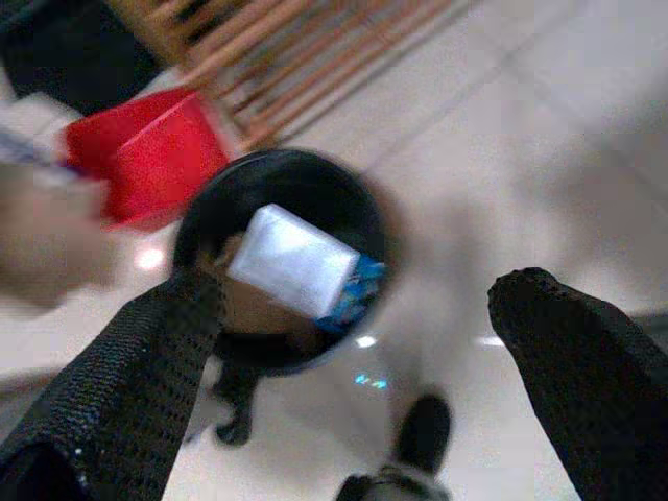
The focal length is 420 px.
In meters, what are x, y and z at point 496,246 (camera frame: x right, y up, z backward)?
(0.241, -0.001, -0.625)

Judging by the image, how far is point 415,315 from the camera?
62.8 cm

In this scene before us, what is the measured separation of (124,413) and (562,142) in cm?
71.0

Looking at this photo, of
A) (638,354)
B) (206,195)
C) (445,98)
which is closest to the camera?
(638,354)

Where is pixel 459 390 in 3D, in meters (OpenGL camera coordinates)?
(0.180, -0.204, -0.601)

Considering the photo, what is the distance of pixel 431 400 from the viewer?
1.986 ft

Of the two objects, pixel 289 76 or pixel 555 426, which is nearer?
pixel 555 426

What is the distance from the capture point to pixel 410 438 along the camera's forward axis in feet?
1.94

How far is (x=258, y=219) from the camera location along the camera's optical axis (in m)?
0.58

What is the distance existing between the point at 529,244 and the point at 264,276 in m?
0.38

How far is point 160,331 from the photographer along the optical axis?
2.84 inches

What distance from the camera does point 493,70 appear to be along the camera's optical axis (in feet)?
2.23

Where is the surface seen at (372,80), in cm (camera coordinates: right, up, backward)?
(6.8, 28.4, -72.9)

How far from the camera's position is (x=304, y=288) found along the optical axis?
0.60 m

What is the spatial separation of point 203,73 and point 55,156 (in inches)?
20.10

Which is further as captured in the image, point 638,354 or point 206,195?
point 206,195

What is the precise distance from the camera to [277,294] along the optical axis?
1.966 ft

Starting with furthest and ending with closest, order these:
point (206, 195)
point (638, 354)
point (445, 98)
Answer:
point (445, 98) → point (206, 195) → point (638, 354)

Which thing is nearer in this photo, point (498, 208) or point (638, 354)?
point (638, 354)

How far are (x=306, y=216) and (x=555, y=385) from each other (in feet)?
1.81

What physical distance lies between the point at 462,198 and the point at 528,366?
595 millimetres

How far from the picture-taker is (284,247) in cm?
57.8

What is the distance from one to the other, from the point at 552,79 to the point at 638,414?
28.41 inches
